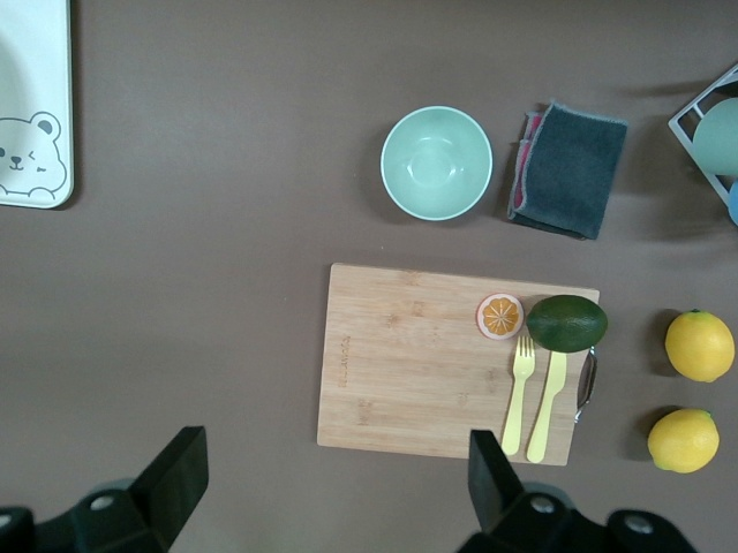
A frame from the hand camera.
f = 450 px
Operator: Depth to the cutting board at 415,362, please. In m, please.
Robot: 0.556 meters from the camera.
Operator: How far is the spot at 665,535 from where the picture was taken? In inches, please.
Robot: Depth: 3.7 inches.
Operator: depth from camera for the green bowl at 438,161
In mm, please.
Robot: Somewhere near 513 millimeters.
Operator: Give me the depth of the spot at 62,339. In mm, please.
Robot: It's about 567 millimeters away.
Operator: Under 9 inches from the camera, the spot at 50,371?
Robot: no
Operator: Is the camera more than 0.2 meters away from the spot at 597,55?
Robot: yes
